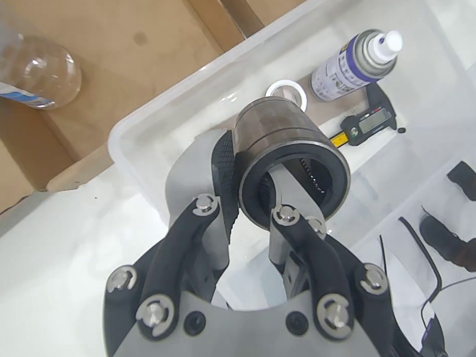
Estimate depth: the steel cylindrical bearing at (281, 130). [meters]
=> Roughly 0.117 m from the viewpoint.
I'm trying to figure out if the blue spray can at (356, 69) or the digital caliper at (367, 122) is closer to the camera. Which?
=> The blue spray can is nearer the lens.
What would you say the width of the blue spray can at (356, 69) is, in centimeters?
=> Somewhere near 4.1 cm.
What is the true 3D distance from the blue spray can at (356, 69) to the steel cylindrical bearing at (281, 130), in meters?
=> Best guess: 0.132 m.
